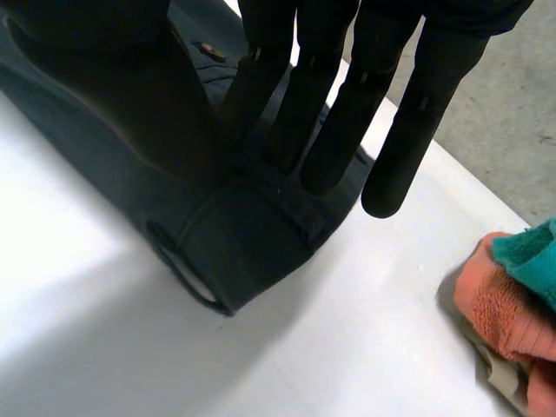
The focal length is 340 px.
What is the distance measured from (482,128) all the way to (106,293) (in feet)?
1.96

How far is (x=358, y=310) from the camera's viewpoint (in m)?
0.23

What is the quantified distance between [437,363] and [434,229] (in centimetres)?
16.0

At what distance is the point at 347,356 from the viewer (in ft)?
0.68

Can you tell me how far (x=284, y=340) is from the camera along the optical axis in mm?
195

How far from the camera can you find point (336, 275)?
0.794 feet

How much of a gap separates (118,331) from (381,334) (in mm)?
163

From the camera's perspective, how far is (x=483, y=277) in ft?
0.82

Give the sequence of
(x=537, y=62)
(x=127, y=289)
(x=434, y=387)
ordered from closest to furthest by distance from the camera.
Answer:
(x=127, y=289)
(x=434, y=387)
(x=537, y=62)

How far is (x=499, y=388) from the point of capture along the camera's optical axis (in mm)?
232

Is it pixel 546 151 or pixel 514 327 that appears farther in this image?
pixel 546 151

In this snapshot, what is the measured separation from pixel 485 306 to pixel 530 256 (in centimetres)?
7.3

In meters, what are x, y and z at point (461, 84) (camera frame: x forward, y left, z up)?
(0.551, -0.303, 0.196)

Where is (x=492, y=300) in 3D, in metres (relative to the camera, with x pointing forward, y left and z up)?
(0.234, -0.150, -0.065)

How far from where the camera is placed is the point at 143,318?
17.0 centimetres

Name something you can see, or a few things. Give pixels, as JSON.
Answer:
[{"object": "waistband", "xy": [244, 244]}]

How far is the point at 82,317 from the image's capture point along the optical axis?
0.16 m

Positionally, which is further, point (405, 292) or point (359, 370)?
point (405, 292)
